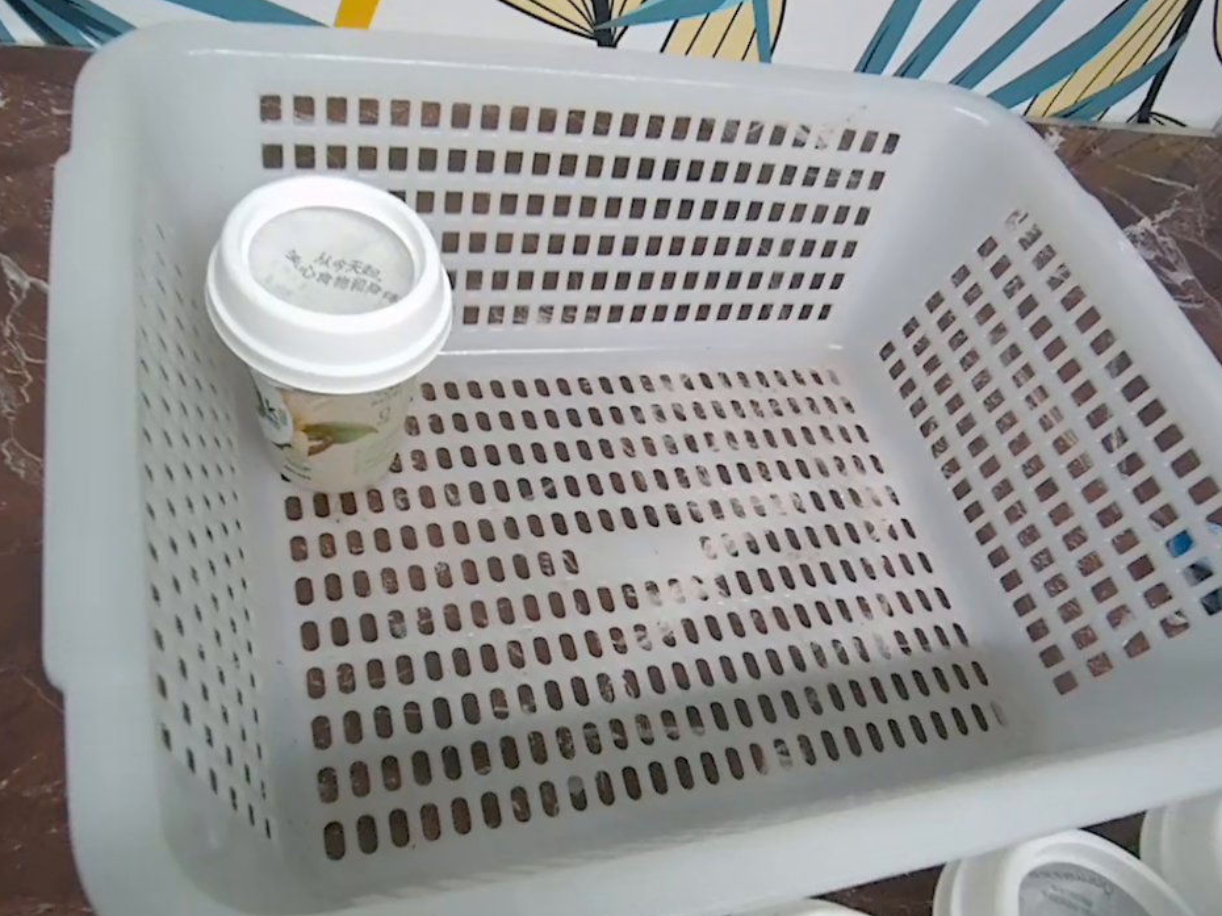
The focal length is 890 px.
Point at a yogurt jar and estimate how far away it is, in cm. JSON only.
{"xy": [327, 277], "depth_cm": 26.8}
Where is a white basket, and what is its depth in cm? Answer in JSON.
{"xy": [836, 568], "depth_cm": 35.1}
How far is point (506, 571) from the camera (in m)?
0.32
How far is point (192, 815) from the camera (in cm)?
17.9
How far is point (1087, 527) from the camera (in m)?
0.32
